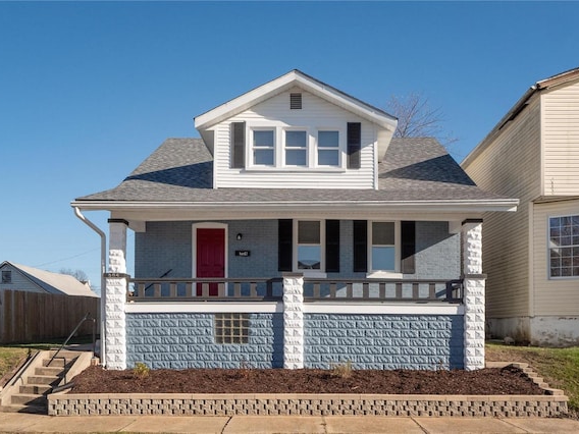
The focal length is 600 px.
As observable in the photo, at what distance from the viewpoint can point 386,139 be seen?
49.6 feet

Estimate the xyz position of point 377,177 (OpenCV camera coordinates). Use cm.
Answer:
(217, -97, 1479)

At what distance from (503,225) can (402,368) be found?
23.4ft

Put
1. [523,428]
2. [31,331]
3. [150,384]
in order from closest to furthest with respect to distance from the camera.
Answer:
[523,428], [150,384], [31,331]

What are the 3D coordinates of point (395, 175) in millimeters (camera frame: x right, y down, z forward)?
(2732, -1069, 15547)

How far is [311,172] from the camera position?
1453 centimetres

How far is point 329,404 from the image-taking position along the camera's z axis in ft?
34.3

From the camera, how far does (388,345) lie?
12.5 m

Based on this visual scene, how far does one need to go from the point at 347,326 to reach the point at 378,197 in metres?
2.95

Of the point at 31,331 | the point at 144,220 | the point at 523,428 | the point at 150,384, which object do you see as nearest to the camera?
the point at 523,428

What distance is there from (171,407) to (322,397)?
2.63 meters

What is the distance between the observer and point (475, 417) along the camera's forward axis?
10377 millimetres

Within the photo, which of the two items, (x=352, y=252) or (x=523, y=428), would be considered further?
(x=352, y=252)

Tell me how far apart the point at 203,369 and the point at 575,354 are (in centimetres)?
796

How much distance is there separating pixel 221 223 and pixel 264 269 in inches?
60.7

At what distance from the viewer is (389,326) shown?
12.6m

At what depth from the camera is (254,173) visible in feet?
47.7

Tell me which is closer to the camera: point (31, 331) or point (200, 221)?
point (200, 221)

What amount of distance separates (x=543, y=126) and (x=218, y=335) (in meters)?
9.39

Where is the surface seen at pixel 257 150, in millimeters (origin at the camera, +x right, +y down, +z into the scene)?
(-785, -1633, 14721)

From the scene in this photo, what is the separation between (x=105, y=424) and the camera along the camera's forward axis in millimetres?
9731

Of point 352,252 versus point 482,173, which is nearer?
point 352,252

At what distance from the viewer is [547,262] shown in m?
15.0
